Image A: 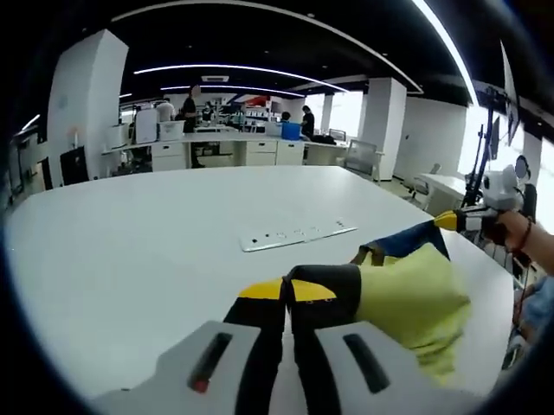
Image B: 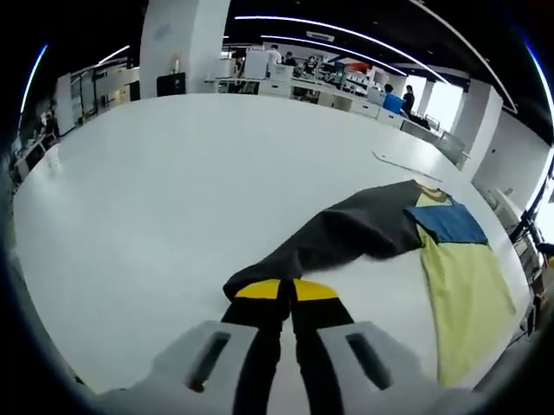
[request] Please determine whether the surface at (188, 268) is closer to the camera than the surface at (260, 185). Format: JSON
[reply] {"value": true}
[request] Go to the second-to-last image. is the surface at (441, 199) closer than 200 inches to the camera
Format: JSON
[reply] {"value": true}
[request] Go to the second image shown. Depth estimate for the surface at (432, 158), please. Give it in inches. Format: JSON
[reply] {"value_in": 24.7}
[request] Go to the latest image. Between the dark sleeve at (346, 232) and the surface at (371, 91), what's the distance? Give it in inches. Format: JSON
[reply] {"value_in": 122.0}
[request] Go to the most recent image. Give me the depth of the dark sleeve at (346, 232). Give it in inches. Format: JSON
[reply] {"value_in": 8.0}
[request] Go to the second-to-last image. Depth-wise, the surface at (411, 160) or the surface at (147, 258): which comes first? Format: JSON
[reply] {"value": "surface at (147, 258)"}
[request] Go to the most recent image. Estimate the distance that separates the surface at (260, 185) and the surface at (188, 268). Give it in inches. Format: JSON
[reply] {"value_in": 6.4}
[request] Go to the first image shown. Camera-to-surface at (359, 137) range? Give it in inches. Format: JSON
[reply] {"value_in": 179.4}
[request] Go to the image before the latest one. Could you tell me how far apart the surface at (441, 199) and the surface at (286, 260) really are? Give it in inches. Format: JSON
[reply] {"value_in": 94.0}
